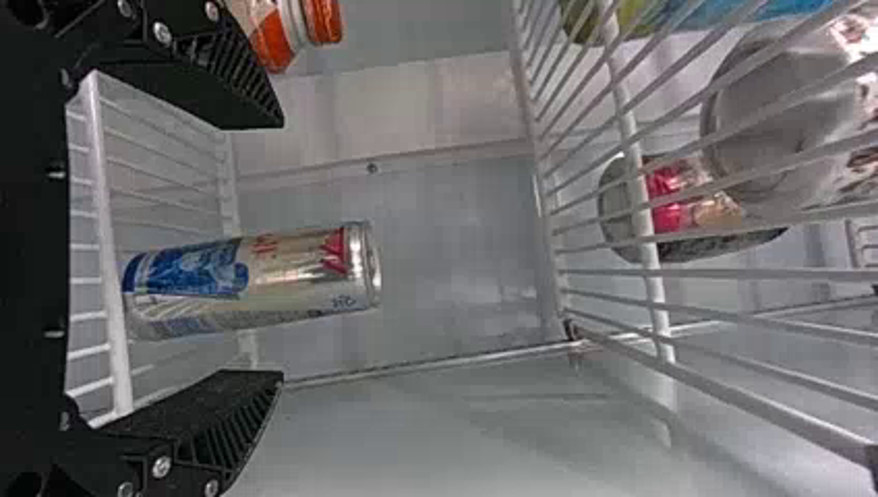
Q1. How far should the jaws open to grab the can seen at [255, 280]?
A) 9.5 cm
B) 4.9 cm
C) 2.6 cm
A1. B) 4.9 cm

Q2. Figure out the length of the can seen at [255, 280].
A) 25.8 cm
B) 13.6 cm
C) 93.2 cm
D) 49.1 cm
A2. B) 13.6 cm

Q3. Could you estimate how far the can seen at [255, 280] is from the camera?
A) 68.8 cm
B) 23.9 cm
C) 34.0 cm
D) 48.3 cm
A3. B) 23.9 cm

